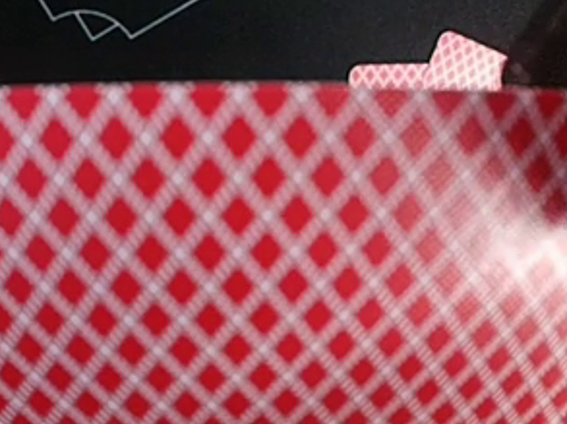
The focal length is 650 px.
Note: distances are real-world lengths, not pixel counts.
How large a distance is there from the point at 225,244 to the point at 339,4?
0.418 ft

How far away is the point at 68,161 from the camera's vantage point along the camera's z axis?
0.041m

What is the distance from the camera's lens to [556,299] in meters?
0.051

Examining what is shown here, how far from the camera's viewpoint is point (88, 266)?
4.4 centimetres

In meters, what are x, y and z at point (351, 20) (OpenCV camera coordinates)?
(0.018, -0.049, 0.161)

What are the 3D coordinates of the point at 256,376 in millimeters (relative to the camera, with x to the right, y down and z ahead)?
(-2, 13, 50)

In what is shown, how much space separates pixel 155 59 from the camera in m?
0.156

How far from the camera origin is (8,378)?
4.8cm

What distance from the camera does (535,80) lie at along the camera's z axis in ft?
0.153

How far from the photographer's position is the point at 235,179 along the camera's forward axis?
0.043 meters

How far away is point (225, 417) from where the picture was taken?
0.052m

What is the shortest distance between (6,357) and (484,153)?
3.9 cm

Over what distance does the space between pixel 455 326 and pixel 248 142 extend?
23 millimetres

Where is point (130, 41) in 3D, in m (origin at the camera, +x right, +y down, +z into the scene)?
(-0.037, -0.042, 0.153)

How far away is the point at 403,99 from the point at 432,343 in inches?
0.80

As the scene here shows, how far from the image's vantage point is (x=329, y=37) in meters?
0.162

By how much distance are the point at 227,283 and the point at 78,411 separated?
0.017 m
